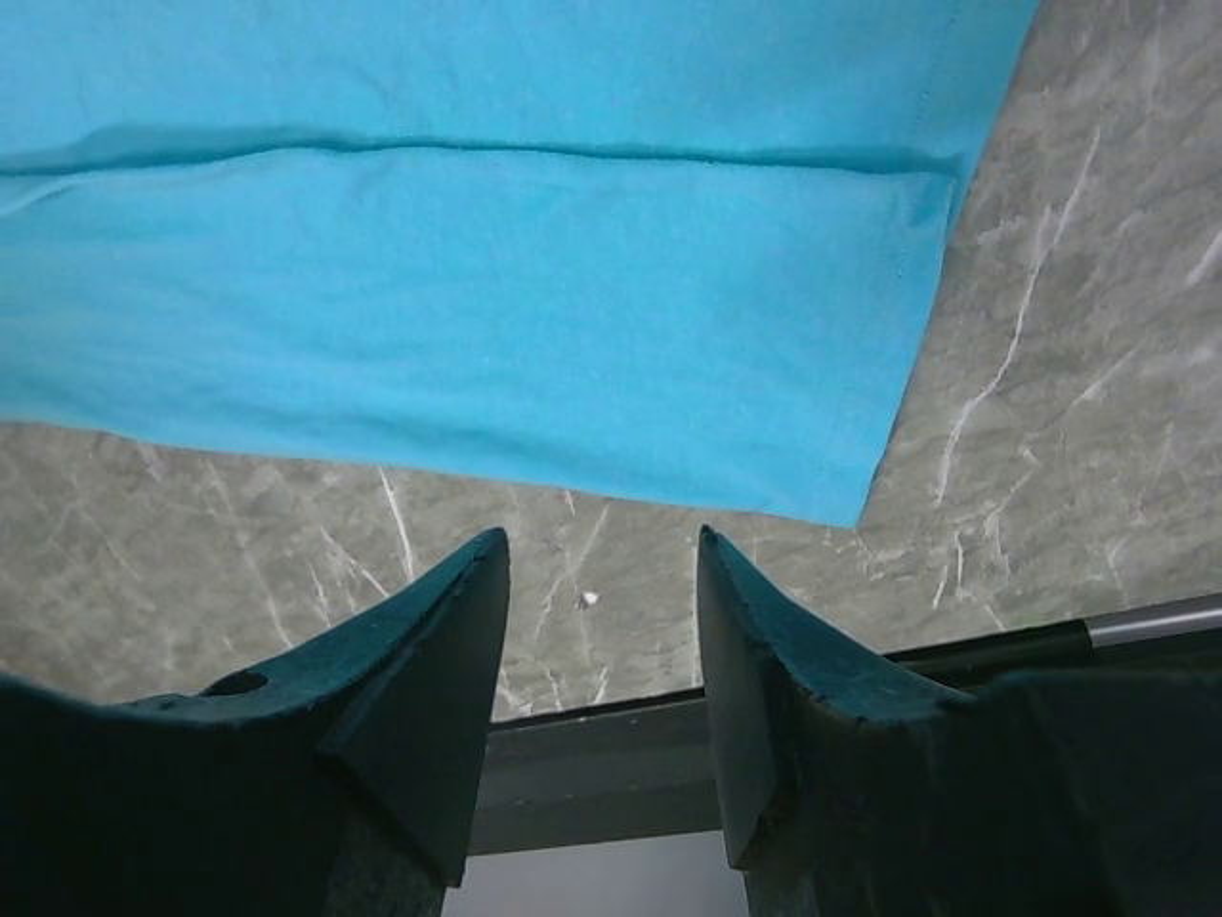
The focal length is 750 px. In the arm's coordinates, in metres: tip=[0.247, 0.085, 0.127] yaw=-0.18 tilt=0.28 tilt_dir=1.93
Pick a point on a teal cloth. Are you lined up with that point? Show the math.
Teal cloth: pixel (608, 247)
Where the gripper would land: (666, 301)
Offset right in the image ≈ -0.019 m
Offset up in the image ≈ 0.018 m
Image right, in the arm's axes = (cos(yaw), sin(yaw)) = (cos(-0.18), sin(-0.18)) = (0.984, -0.179)
Image up, in the arm's axes = (-sin(yaw), cos(yaw)) = (0.179, 0.984)
Move = offset right × image right + offset up × image up = -0.019 × (0.984, -0.179) + 0.018 × (0.179, 0.984) = (-0.015, 0.021) m
Target = tip + move = (0.247, 0.085) + (-0.015, 0.021) = (0.232, 0.106) m
Distance to move = √((-0.015)² + 0.021²) = 0.026 m
Lined up (within 0.02 m)? 0.026 ≥ 0.02, so no
